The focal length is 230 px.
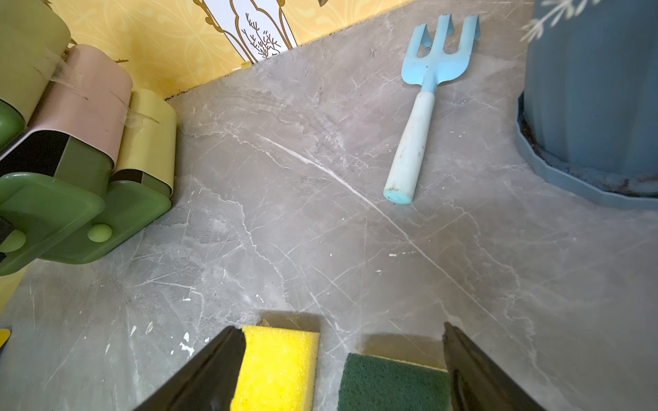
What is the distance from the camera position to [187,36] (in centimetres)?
44.6

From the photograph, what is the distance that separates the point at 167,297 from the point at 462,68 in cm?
40.2

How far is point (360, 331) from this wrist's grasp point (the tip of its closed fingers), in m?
0.102

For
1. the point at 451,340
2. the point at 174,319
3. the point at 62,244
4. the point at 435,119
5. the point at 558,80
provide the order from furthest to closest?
the point at 62,244, the point at 174,319, the point at 435,119, the point at 558,80, the point at 451,340

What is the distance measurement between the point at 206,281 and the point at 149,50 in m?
0.496

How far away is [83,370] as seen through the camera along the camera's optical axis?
0.947ft

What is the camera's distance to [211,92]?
0.469m

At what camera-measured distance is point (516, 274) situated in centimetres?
16.1

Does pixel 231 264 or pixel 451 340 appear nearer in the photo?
pixel 451 340

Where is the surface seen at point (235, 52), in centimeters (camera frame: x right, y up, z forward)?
(-20.3, 29.0, 46.5)

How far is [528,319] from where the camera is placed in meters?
0.149

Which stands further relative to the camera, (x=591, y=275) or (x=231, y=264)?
(x=231, y=264)

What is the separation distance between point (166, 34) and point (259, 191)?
40.2 cm

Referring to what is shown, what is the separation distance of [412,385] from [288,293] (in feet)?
0.413

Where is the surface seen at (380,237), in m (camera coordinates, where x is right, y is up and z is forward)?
(0.041, -0.026, 0.209)

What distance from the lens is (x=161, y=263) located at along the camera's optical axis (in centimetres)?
31.2

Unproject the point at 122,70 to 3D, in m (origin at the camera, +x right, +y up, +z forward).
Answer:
(-0.346, 0.206, 0.373)

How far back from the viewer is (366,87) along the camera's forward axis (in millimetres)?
298

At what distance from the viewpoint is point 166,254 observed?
12.45 inches

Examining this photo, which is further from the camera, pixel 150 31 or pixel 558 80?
pixel 150 31

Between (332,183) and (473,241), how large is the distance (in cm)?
14.3

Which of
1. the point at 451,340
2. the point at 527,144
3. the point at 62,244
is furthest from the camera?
the point at 62,244

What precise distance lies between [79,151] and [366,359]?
0.362m

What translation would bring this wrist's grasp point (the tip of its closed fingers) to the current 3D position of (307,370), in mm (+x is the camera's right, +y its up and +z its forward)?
(-22, -67, 84)

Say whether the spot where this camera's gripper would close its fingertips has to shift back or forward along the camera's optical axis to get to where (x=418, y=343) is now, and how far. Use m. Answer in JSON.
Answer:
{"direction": "forward", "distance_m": 0.072}

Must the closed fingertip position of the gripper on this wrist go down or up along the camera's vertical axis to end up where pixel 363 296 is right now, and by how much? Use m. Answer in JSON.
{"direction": "down", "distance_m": 0.020}

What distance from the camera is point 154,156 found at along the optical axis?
34.6 centimetres
